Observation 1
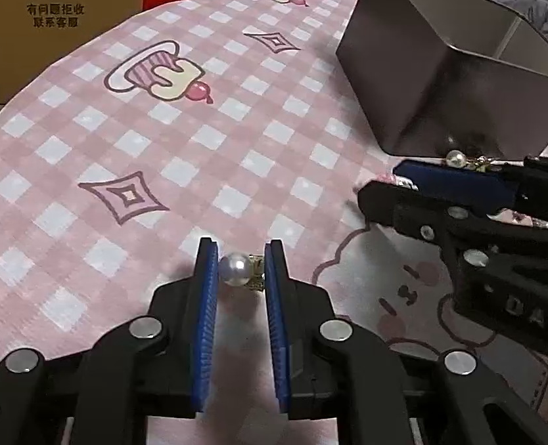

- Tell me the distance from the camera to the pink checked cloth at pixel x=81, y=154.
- 14.9 cm
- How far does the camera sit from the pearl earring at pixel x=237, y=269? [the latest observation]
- 13.0 cm
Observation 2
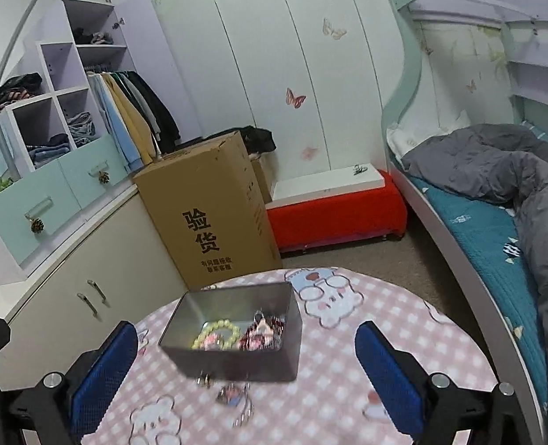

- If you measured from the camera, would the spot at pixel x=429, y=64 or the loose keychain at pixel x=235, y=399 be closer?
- The loose keychain at pixel x=235, y=399
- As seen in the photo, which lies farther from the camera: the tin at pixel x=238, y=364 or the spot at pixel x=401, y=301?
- The spot at pixel x=401, y=301
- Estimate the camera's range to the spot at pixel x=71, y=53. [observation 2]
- 86.4 cm
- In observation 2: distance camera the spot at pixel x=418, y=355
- 23.6 cm
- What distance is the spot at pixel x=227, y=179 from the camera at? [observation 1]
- 16.5 cm
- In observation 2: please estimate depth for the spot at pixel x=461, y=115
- 136.6 cm
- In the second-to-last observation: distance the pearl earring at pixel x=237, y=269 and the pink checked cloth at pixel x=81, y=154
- 8.0 cm
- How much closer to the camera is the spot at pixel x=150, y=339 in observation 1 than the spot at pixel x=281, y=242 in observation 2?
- 149.1 cm
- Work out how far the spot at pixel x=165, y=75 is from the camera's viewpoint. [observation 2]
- 139.0 cm
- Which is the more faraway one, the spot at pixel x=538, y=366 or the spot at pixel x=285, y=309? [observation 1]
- The spot at pixel x=538, y=366
